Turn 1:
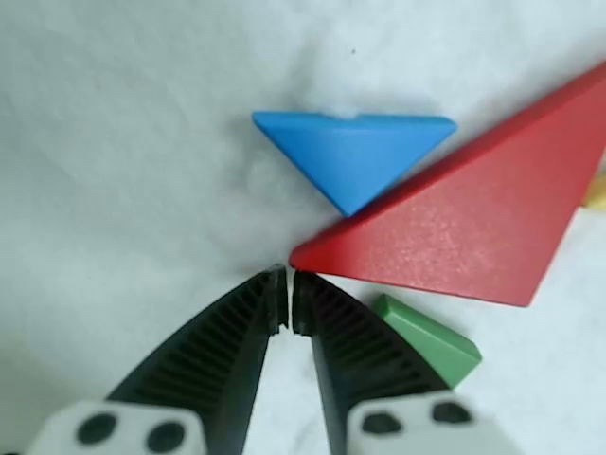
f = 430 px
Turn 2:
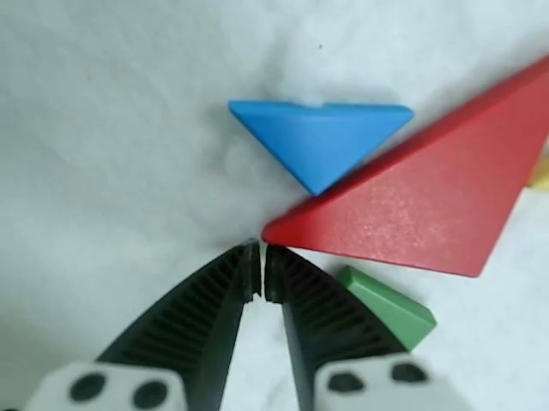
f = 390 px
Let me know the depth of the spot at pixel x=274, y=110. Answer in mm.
About 96 millimetres
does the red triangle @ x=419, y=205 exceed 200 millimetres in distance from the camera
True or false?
False
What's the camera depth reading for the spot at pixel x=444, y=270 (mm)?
About 119 millimetres
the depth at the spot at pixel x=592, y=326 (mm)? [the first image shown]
About 134 millimetres
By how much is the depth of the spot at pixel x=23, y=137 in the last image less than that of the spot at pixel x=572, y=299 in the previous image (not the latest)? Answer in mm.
22 millimetres
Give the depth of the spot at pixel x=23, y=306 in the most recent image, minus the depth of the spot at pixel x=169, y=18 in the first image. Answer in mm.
32 millimetres
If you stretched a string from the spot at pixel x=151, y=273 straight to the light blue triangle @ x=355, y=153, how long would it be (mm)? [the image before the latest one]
About 68 millimetres
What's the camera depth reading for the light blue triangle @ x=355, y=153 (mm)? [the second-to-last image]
About 101 millimetres
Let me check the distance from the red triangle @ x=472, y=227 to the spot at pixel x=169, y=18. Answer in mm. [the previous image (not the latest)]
About 89 millimetres
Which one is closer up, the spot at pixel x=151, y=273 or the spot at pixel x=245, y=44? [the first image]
The spot at pixel x=245, y=44
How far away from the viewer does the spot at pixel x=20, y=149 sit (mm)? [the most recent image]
About 110 millimetres
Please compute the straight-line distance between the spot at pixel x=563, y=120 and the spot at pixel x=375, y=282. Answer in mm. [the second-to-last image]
About 60 millimetres
